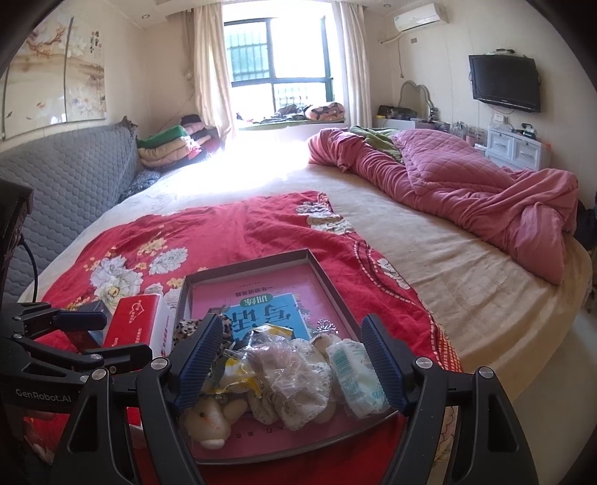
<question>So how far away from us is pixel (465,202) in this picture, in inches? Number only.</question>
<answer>17.8</answer>
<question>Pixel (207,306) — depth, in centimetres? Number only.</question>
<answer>34.0</answer>
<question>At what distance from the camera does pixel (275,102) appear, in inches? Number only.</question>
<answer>118.5</answer>
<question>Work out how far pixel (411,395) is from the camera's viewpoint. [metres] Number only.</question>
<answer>0.064</answer>
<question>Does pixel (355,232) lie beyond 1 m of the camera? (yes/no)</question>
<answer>no</answer>
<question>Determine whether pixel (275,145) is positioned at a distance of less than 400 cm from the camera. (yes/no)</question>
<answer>yes</answer>
